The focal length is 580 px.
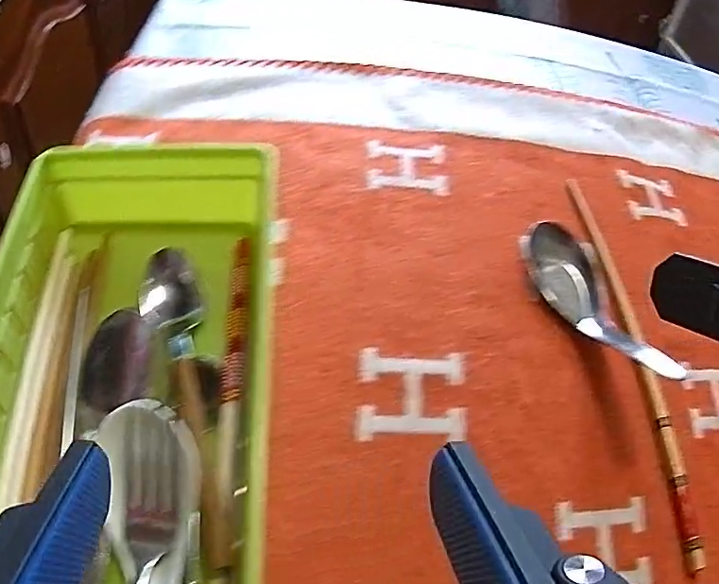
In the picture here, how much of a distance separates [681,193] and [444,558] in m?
0.311

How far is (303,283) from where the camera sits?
0.278m

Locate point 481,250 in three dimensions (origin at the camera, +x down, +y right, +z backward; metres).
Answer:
(-0.022, 0.066, -0.306)

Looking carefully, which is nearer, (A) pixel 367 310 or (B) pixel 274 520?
(B) pixel 274 520

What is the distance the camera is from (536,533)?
88mm

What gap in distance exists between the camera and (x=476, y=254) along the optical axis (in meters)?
0.305

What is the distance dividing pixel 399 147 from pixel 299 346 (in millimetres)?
156

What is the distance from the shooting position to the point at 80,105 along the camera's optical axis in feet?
1.927

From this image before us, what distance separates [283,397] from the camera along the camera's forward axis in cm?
24.1

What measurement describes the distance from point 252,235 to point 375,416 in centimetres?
10.8

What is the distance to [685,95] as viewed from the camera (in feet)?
1.576

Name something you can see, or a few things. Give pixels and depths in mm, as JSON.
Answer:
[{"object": "orange cloth", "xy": [454, 269], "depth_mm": 296}]

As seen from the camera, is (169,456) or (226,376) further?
(226,376)

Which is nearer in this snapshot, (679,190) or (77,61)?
(679,190)

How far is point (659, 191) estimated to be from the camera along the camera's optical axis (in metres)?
0.367

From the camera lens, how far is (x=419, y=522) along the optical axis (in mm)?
215

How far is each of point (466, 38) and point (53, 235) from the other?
1.234 feet

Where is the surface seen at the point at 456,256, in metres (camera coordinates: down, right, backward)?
(-0.018, 0.051, -0.302)
